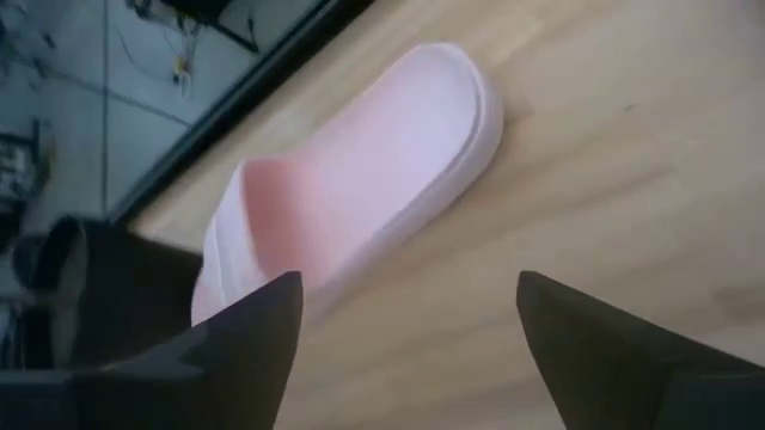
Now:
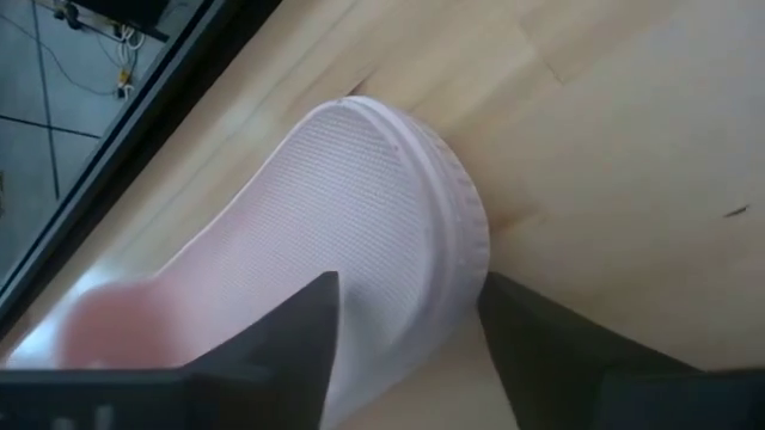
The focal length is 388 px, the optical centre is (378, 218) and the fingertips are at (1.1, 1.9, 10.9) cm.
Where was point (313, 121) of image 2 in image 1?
[413, 54]
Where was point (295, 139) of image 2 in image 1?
[400, 65]
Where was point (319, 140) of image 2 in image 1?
[415, 64]
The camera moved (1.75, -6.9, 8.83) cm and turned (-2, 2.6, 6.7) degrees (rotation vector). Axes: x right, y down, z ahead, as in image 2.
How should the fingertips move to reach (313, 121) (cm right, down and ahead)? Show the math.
In image 1: (413, 54)
Lens distortion: small
Without the rotation = (413, 54) rotated by (2, -2.6, -6.7) degrees = (375, 36)
Shift in y = 36 - 121 = -85 px
Pixels from centre = 36 - 218 = -182 px
Depth = (focal length * move down - pixels from centre * move ahead) / shift = (388 * (-6.9) - (-182) * 8.83) / (-85) = (-2677.2 - (-1607.06)) / (-85) = -1070.14 / (-85) = 12.6 cm
Right of the camera = (x - centre x) * depth / focal length = (313 - 378) * 12.6 / 388 = -2.1 cm
Down from the camera = (y - centre y) * depth / focal length = (121 - 218) * 12.6 / 388 = -3.1 cm
Offset = (right, down, depth) - fingertips = (-2.1, -3.1, 12.6) - (1.1, 1.9, 10.9) = (-3.2, -5.0, 1.7) cm
If I closed now, would that point be between the fingertips? no
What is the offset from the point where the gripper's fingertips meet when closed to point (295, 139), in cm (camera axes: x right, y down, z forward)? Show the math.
In image 1: (400, 65)
Lens distortion: small
Without the rotation = (400, 65) rotated by (2, -2.6, -6.7) degrees = (364, 49)
Shift in y = 49 - 139 = -90 px
Pixels from centre = 49 - 218 = -169 px
Depth = (focal length * move down - pixels from centre * move ahead) / shift = (388 * (-6.9) - (-169) * 8.83) / (-90) = (-2677.2 - (-1492.27)) / (-90) = -1184.93 / (-90) = 13.2 cm
Right of the camera = (x - centre x) * depth / focal length = (295 - 378) * 13.2 / 388 = -2.8 cm
Down from the camera = (y - centre y) * depth / focal length = (139 - 218) * 13.2 / 388 = -2.7 cm
Offset = (right, down, depth) - fingertips = (-2.8, -2.7, 13.2) - (1.1, 1.9, 10.9) = (-3.9, -4.6, 2.3) cm
If I closed now, would that point be between the fingertips? no
